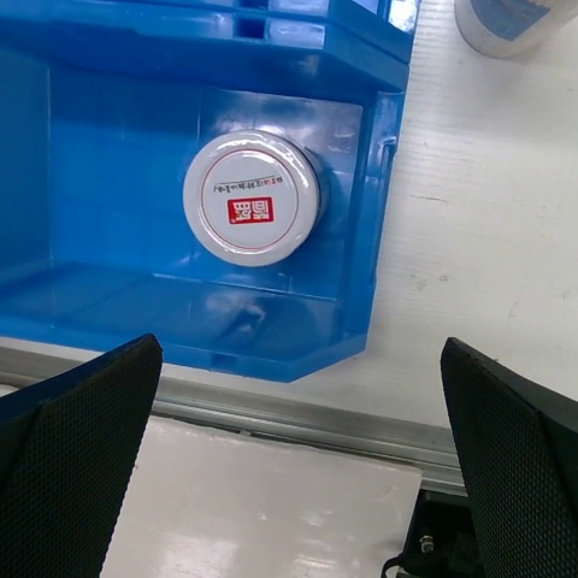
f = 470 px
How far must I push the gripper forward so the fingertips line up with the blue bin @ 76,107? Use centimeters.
Still 20.4 centimeters.
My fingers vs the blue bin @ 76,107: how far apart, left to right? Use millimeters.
Roughly 153 millimeters to the left for the blue bin @ 76,107.
